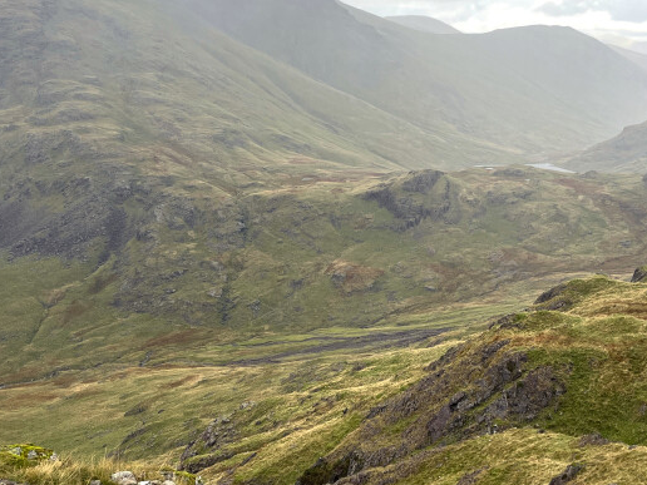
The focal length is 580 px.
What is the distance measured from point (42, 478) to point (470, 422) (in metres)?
36.3

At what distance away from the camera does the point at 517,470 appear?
35850mm

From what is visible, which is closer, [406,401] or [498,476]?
[498,476]

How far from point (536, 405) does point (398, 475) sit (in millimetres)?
11605

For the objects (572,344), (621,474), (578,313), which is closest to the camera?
(621,474)

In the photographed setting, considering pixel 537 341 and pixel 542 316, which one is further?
pixel 542 316

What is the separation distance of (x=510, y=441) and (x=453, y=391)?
403 inches

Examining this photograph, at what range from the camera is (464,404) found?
47307 millimetres

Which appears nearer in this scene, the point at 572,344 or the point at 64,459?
the point at 64,459

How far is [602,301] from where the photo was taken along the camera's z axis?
67575 millimetres

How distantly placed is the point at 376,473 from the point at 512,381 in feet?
42.1

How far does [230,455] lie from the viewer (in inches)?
2951

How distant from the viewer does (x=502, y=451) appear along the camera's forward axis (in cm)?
3921

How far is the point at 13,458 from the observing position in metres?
16.9

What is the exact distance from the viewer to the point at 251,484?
56.2m

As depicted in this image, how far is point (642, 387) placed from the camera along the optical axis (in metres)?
39.7

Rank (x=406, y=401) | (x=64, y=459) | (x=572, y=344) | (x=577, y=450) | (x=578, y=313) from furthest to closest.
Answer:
(x=578, y=313), (x=406, y=401), (x=572, y=344), (x=577, y=450), (x=64, y=459)

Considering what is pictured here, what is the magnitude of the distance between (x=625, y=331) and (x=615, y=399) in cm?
1008

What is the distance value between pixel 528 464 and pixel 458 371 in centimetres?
1632

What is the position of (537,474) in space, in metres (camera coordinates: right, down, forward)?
(13.03, 13.94, 34.30)

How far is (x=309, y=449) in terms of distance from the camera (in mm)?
57791

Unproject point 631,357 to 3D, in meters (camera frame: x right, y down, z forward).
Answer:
(23.72, 8.89, 42.44)

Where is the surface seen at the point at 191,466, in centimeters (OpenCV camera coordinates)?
(-1617, 2856, 7780)
